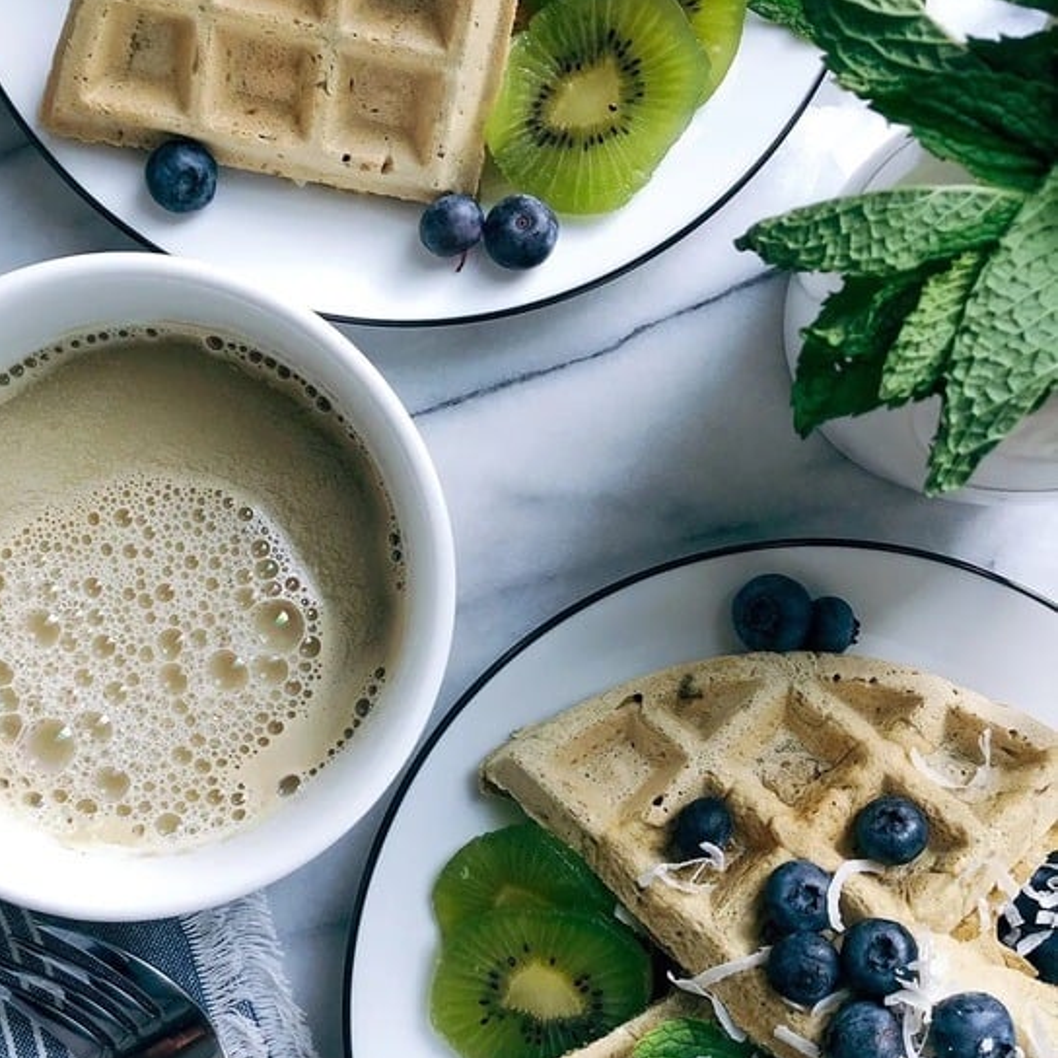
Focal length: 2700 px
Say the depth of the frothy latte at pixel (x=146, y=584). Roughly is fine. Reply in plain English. Roughly 448 millimeters from the viewpoint.
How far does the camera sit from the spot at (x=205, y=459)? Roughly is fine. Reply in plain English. Around 452 millimeters.
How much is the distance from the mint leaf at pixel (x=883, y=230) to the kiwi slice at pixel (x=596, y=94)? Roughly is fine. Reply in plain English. They're about 78 millimeters apart.
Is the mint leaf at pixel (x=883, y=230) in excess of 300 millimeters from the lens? Yep
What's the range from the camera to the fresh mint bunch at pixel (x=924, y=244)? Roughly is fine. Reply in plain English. About 412 millimeters.
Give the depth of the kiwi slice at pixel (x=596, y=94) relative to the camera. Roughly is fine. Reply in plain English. The depth is 472 millimeters.
